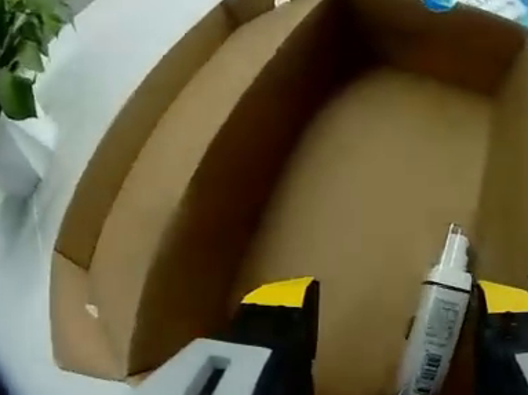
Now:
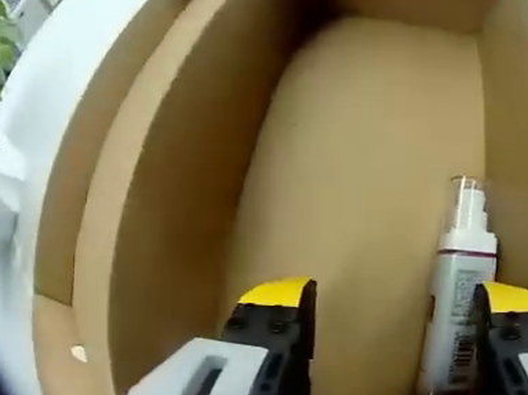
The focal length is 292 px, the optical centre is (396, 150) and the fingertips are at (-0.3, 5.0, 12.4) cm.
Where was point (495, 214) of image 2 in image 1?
[475, 257]
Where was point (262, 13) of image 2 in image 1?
[305, 58]
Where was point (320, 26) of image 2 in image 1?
[354, 71]
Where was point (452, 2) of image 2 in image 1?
[471, 66]
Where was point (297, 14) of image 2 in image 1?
[335, 56]
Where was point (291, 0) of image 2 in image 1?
[331, 45]
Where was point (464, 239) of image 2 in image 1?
[446, 275]
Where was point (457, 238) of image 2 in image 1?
[439, 273]
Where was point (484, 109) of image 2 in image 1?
[484, 167]
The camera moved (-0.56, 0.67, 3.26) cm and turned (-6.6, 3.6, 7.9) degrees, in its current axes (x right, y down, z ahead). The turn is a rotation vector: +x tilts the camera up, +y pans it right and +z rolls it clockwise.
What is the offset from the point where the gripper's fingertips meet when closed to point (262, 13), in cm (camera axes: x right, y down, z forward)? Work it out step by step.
Same point in image 1: (305, 58)
Lens distortion: too large to triangulate
Depth by eye ≈ 14.3 cm
Right of the camera ≈ -7.8 cm
Down from the camera ≈ -8.0 cm
Offset = (right, down, depth) - fingertips = (-7.8, -8.0, 14.3) - (-0.3, 5.0, 12.4) = (-7.5, -13.0, 1.9) cm
Is that point where the fingertips would close? no
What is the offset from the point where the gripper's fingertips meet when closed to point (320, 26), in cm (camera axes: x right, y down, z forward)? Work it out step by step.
Same point in image 1: (354, 71)
Lens distortion: too large to triangulate
Depth by eye ≈ 21.5 cm
Right of the camera ≈ -6.2 cm
Down from the camera ≈ -10.0 cm
Offset = (right, down, depth) - fingertips = (-6.2, -10.0, 21.5) - (-0.3, 5.0, 12.4) = (-5.9, -15.0, 9.1) cm
Is that point where the fingertips would close? no
